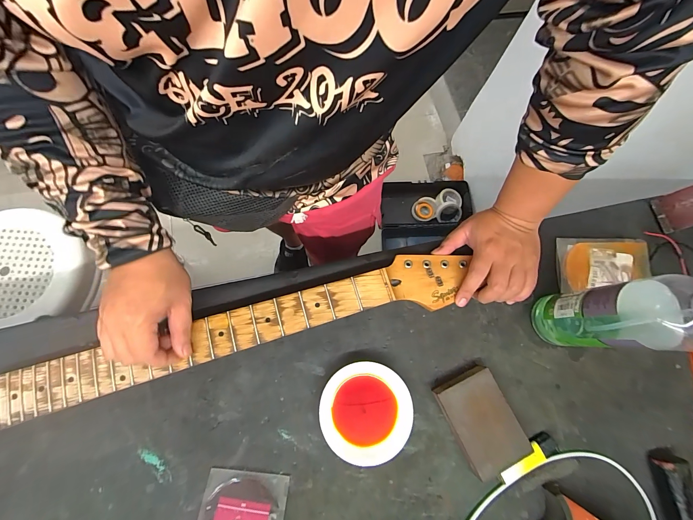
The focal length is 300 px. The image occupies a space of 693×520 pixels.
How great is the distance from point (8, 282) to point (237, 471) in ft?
2.45

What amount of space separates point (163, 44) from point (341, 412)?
36.6 cm

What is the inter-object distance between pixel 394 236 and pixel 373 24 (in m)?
1.05

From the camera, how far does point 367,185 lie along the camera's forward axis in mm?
492

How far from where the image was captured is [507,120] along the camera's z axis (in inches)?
38.70

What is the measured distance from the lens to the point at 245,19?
15.0 cm

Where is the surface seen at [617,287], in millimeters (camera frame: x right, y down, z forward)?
(254, 26, 282)

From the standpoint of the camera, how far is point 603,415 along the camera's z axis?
1.189 ft

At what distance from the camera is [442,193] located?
121.1cm

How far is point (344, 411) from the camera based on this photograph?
355 millimetres

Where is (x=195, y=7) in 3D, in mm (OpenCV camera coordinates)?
(-80, -134, 160)

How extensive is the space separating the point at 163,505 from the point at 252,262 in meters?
0.86

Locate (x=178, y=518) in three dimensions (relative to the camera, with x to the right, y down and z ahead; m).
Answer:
(-0.182, 0.280, 0.326)

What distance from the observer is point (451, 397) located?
346mm

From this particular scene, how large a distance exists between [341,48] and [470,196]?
1115 millimetres

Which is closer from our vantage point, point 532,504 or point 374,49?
point 374,49

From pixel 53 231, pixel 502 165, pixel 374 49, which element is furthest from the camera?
pixel 502 165

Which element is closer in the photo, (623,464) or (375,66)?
(375,66)

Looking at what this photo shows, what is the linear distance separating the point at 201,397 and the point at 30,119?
31.4 cm

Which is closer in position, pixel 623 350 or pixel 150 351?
pixel 150 351

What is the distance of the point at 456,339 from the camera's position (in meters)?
0.39

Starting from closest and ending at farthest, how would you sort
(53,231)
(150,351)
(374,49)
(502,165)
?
(374,49)
(150,351)
(53,231)
(502,165)

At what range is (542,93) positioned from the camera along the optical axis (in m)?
0.27
